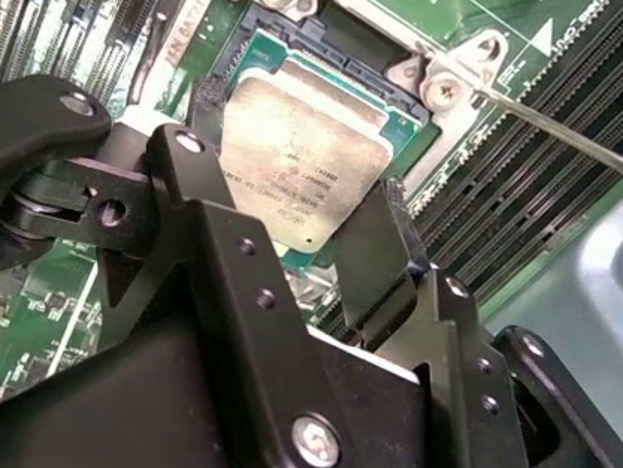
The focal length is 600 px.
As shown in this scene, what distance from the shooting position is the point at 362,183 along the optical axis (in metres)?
0.157

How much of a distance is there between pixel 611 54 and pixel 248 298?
117 millimetres

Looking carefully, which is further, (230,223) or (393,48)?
(393,48)

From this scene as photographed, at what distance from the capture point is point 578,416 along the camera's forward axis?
11.3 cm

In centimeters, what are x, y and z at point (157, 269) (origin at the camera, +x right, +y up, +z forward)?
(-2.6, -0.6, 9.8)

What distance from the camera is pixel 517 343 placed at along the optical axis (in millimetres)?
127

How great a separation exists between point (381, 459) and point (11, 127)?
0.241 feet

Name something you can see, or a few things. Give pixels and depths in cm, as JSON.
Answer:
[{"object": "thin metal lever", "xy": [613, 163], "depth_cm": 11.0}, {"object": "cpu", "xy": [302, 151], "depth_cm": 14.9}, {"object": "open socket", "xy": [290, 15], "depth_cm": 13.3}]

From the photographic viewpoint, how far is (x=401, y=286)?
0.443ft

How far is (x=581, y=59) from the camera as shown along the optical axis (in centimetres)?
14.5

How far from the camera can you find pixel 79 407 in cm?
6.0

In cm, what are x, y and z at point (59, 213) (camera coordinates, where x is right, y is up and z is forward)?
(-4.5, 0.4, 10.2)

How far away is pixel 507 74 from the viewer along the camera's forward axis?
0.150 metres

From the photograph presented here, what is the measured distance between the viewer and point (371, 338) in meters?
0.135

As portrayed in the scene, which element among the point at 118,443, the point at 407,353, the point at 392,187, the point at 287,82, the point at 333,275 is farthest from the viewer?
the point at 333,275

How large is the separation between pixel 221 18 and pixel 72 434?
0.338 ft

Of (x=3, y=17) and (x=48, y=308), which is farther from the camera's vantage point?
(x=48, y=308)

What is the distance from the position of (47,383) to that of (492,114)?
128 millimetres
